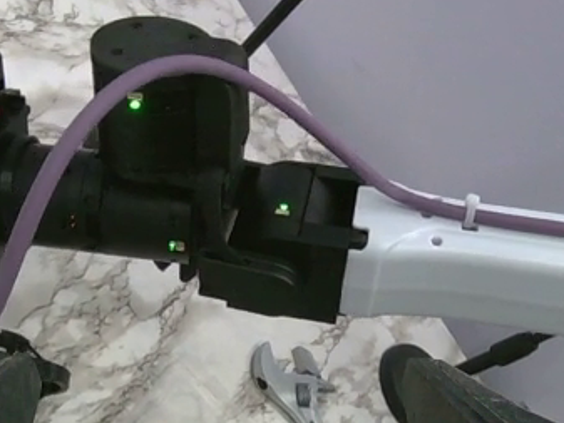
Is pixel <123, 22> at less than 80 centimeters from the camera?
yes

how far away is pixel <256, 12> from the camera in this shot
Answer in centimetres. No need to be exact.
93 centimeters

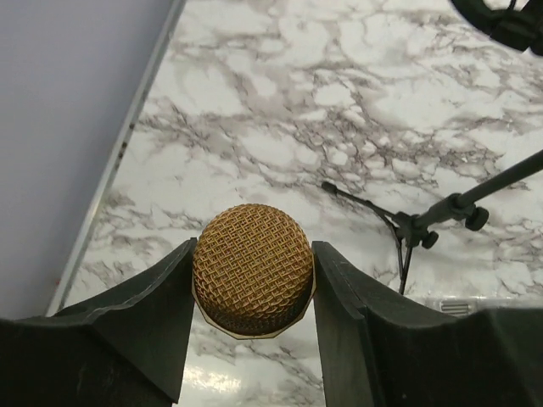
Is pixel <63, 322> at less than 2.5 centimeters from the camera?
no

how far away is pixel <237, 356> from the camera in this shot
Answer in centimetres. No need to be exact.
39 centimeters

